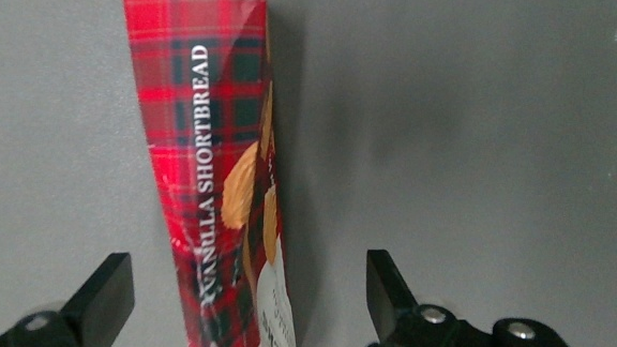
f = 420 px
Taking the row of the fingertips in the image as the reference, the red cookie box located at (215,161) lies above it.
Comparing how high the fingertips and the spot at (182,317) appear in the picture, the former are higher.
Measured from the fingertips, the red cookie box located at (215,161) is 6 cm away.
